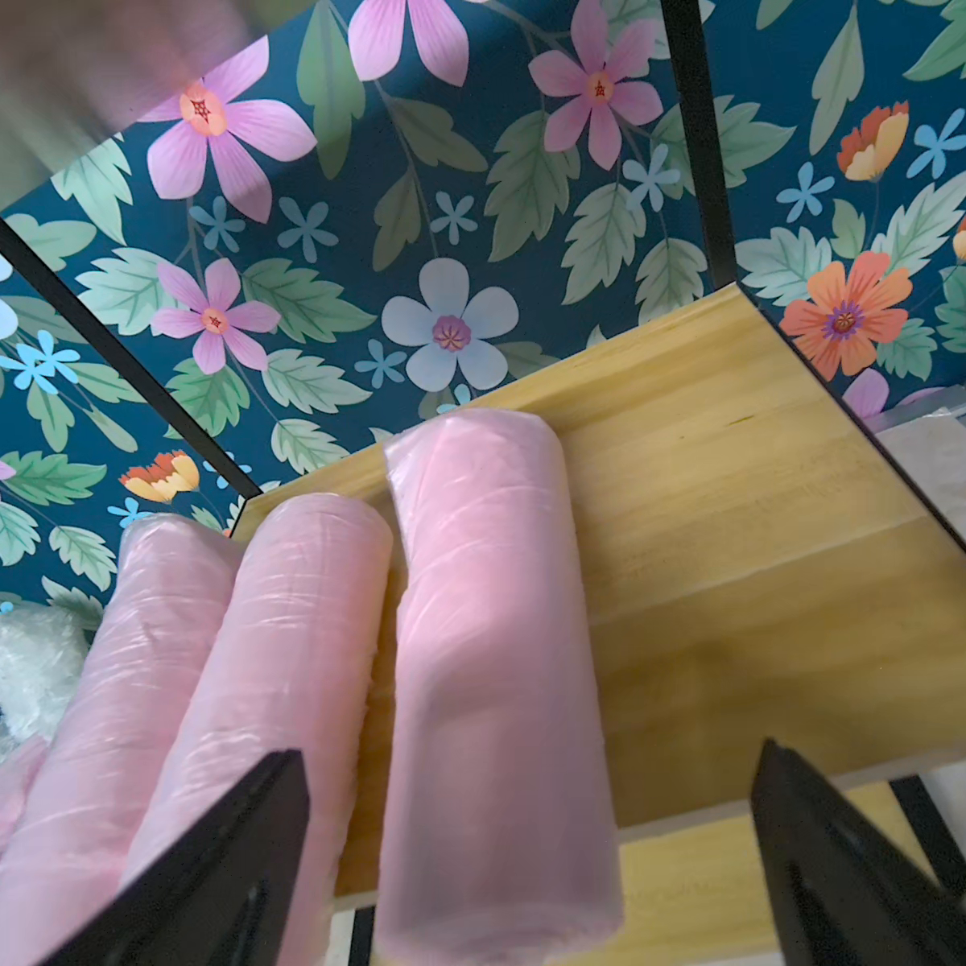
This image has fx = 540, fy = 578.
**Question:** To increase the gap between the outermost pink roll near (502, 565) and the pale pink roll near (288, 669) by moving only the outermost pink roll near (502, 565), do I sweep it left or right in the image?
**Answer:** right

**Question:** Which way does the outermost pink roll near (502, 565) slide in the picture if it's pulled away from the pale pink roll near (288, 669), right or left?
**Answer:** right

